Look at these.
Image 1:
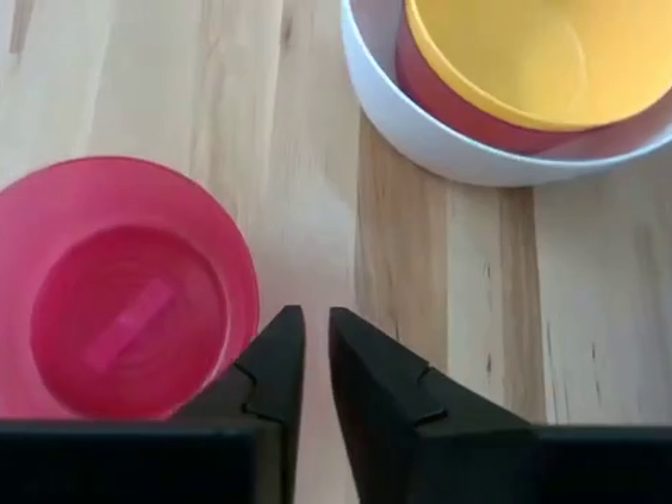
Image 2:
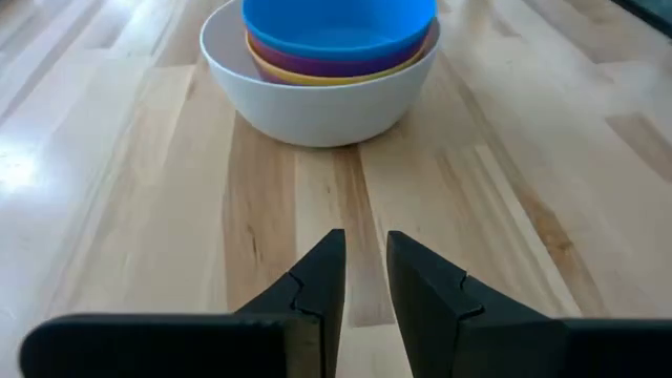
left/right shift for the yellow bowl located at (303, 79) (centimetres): left 3.2
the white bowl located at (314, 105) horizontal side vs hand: left
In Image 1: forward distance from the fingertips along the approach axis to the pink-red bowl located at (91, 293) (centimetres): 9.8
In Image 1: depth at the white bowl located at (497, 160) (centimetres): 18.0
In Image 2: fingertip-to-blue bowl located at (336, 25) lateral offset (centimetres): left 1.3
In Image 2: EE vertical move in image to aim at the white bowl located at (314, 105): up
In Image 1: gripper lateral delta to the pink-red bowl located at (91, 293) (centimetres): left 9.8
